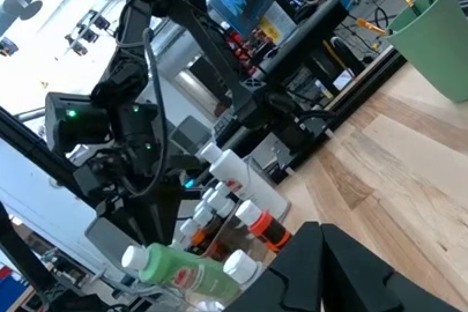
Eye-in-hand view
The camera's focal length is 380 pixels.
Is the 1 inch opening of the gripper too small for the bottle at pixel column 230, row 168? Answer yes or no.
Yes
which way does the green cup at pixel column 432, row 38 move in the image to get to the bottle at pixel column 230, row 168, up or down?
Down
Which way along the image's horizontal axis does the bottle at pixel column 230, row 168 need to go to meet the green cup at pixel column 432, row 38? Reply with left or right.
Right
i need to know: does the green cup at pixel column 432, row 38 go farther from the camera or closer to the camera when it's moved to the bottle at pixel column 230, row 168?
Farther
